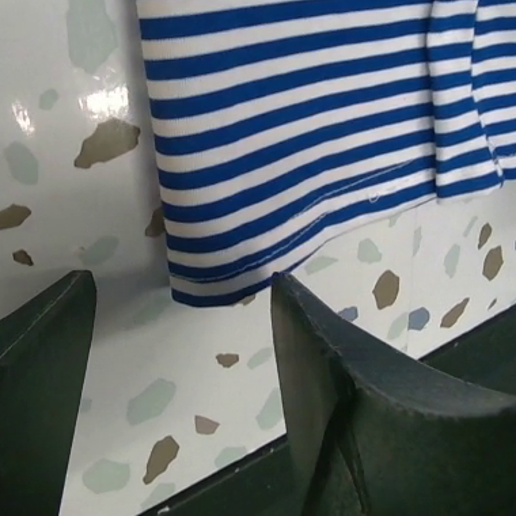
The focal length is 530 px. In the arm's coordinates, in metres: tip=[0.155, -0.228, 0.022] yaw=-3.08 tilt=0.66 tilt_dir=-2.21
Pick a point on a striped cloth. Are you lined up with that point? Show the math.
Striped cloth: at (371, 34)
Going straight down, the gripper lands at: (175, 276)
Gap right in the image ≈ 0.069 m
Gap up in the image ≈ 0.065 m
Image right, in the arm's axes = (cos(yaw), sin(yaw)) = (cos(-3.08), sin(-3.08)) = (-0.998, -0.062)
Image up, in the arm's axes = (-sin(yaw), cos(yaw)) = (0.062, -0.998)
Move = gap right × image right + gap up × image up = 0.069 × (-0.998, -0.062) + 0.065 × (0.062, -0.998) = (-0.065, -0.069) m
Target = tip + move = (0.155, -0.228) + (-0.065, -0.069) = (0.090, -0.297) m
Length of the move = √((-0.065)² + (-0.069)²) = 0.095 m
Lined up (within 0.02 m)? 0.095 ≥ 0.02, so no
